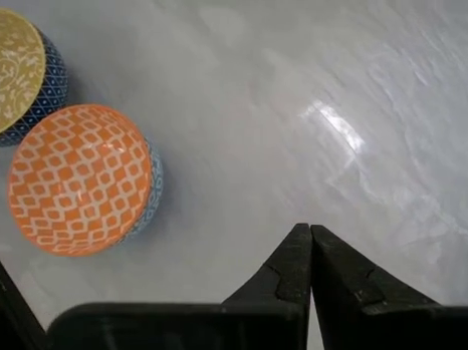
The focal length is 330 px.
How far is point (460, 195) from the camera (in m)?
0.27
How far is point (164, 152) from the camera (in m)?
0.31
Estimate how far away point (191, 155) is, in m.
0.30
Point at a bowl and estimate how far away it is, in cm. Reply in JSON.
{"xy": [85, 173], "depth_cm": 30.0}
